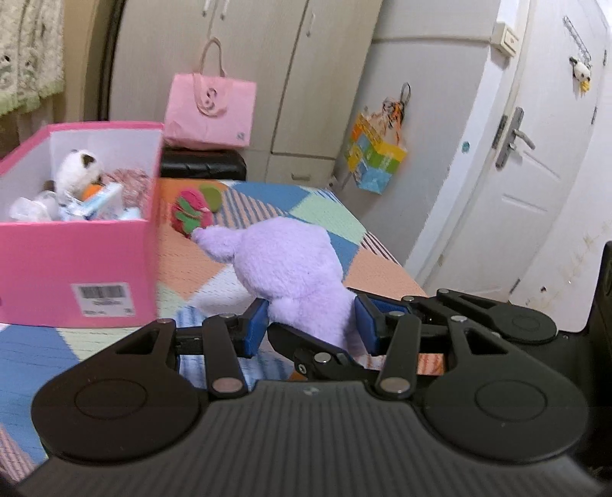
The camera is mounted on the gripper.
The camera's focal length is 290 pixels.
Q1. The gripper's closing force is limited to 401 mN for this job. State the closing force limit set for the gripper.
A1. The closing force limit is 401 mN.

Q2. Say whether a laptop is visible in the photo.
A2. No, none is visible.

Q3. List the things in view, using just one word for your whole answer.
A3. Various

Q4. Let me know the depth of the quilt at (367,268). Give it in millimeters. Number only.
A4. 388

Q5. Depth-wise, the pink box at (77,264) or the spot at (216,99): which comes first?
A5. pink box at (77,264)

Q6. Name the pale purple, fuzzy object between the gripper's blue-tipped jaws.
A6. It is a pale purple plush toy.

